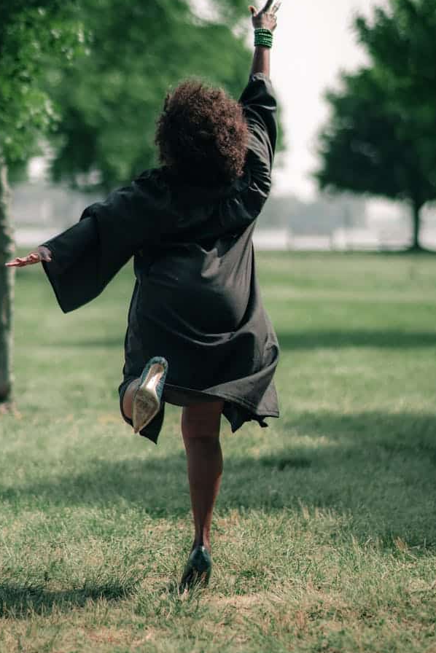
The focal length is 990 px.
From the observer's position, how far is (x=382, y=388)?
32.9 ft

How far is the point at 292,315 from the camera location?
1800cm

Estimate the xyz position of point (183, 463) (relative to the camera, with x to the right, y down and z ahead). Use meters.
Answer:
(-0.23, 0.92, 6.72)

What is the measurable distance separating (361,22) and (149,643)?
13182 mm

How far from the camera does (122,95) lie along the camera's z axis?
25.9 metres

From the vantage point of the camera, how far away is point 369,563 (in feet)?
14.9

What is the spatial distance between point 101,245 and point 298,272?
93.8 feet

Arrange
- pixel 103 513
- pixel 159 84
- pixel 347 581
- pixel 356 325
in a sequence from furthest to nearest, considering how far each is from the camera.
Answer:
pixel 159 84
pixel 356 325
pixel 103 513
pixel 347 581

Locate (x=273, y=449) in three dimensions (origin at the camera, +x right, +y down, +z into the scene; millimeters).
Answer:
(392, 876, 7147)

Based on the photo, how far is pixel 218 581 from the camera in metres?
4.32

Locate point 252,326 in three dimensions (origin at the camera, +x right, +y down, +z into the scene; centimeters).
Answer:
(14, 0, 415)

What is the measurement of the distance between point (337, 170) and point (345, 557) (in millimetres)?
56921

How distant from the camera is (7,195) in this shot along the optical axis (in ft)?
28.0

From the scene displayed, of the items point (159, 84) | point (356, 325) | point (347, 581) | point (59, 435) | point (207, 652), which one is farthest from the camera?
point (159, 84)

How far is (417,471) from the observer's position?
21.2ft

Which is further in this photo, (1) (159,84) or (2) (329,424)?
(1) (159,84)

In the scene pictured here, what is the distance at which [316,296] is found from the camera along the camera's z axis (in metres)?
22.8

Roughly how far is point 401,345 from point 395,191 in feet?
153

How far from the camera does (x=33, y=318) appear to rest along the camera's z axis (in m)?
17.5

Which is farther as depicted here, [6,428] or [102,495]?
[6,428]

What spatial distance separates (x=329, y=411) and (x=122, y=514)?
3685mm

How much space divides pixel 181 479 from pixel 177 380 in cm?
236

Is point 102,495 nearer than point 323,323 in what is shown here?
Yes
